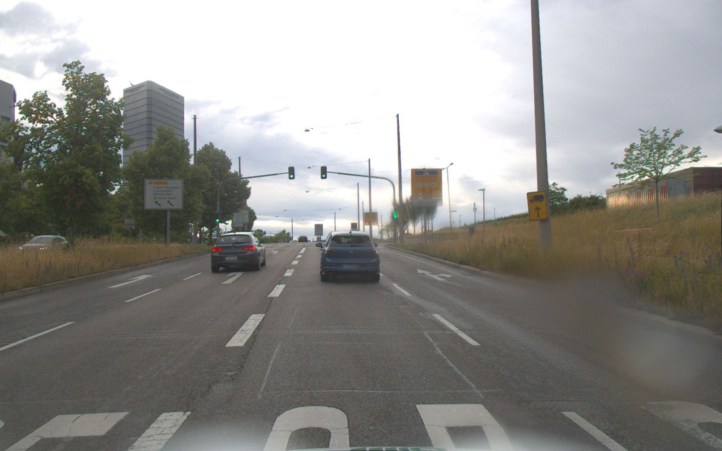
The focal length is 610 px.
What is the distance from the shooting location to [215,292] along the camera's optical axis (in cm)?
1551

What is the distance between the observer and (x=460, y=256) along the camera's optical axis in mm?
25833

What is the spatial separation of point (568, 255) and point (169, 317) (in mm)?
10357

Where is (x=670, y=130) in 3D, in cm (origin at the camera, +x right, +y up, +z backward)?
(1406, 405, -2810)

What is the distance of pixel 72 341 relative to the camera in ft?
29.3

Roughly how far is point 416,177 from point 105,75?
19.6 metres

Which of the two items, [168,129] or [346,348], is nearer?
[346,348]

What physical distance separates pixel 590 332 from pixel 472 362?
2960 mm

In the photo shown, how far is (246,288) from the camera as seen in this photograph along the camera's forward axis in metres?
16.3

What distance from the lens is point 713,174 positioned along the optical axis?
42.2 meters

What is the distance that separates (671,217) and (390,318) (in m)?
22.4

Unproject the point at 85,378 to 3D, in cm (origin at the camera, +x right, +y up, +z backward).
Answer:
(-306, -162, -660)

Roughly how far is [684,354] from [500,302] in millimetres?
5285

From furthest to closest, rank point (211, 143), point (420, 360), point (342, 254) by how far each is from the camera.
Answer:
point (211, 143) → point (342, 254) → point (420, 360)

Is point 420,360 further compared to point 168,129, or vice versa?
point 168,129

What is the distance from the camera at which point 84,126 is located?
26.0 m

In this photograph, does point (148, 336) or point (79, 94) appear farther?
point (79, 94)

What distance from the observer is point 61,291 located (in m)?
17.5

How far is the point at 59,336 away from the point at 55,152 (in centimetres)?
1932

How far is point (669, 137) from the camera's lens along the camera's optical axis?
96.5 feet

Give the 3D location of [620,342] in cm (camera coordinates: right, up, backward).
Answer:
(349, -159, -835)

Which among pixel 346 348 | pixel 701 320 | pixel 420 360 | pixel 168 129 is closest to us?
pixel 420 360

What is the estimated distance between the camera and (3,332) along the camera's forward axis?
9.97 meters
